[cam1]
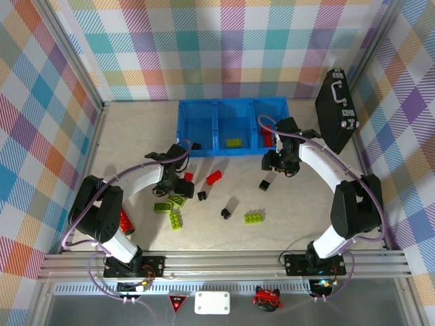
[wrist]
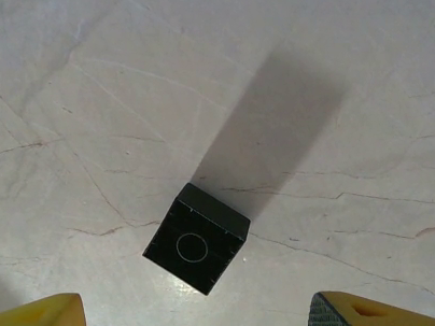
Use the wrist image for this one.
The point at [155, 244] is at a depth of 0.174m.
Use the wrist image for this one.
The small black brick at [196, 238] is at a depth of 0.169m.
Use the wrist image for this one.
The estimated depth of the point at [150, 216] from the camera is 0.196m.
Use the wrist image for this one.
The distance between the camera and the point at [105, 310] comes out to 0.217m.
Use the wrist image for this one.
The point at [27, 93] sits 0.189m from the camera.
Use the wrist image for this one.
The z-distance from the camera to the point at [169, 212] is 0.168m.
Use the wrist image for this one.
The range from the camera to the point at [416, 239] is 0.177m.
